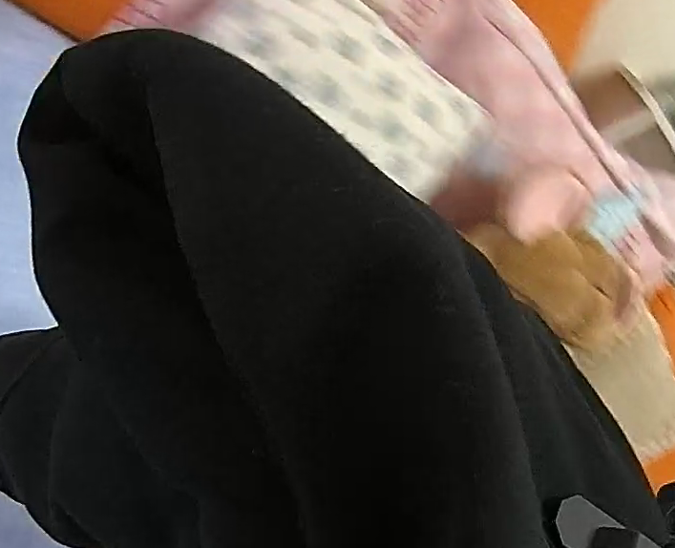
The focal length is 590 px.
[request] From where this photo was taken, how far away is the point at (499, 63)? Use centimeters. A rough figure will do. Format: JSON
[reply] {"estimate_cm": 84}
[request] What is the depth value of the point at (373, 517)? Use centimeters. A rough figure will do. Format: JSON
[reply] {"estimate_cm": 7}
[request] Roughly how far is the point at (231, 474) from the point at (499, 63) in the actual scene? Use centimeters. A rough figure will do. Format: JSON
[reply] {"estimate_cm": 88}
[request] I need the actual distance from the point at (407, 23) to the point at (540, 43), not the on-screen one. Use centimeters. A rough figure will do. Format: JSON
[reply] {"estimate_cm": 24}
